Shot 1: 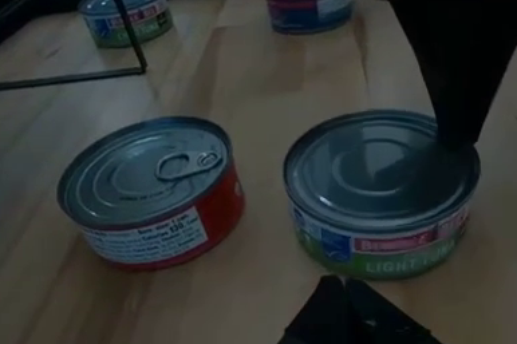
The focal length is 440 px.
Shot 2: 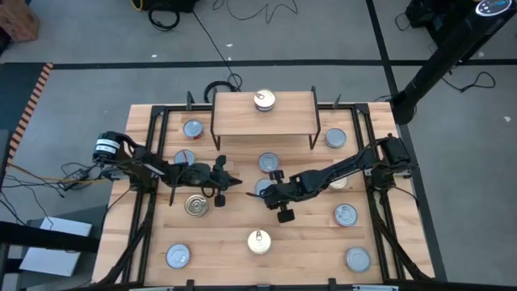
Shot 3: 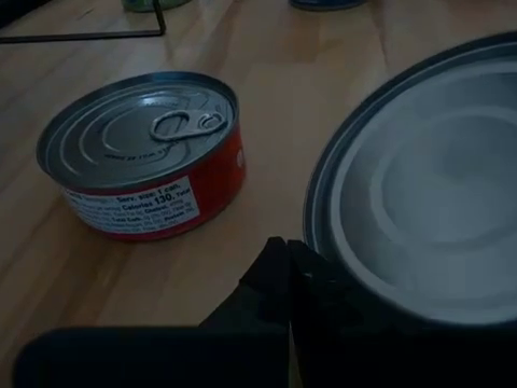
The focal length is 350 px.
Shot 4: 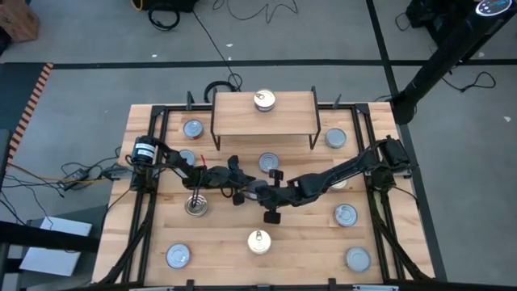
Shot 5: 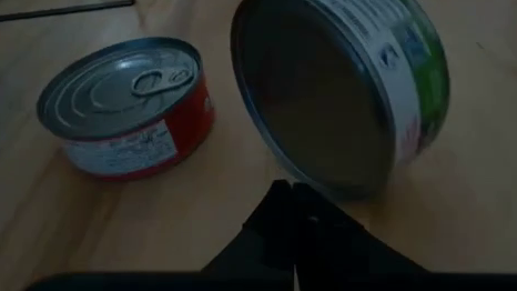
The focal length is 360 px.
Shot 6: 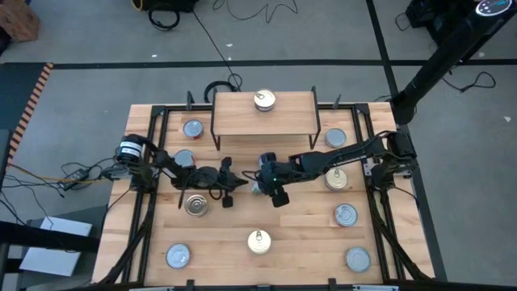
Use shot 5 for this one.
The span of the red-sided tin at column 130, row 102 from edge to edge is 7.1 centimeters.
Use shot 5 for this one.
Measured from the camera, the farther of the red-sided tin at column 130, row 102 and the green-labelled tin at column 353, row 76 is the red-sided tin.
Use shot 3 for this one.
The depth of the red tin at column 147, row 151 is 13.9 centimeters.
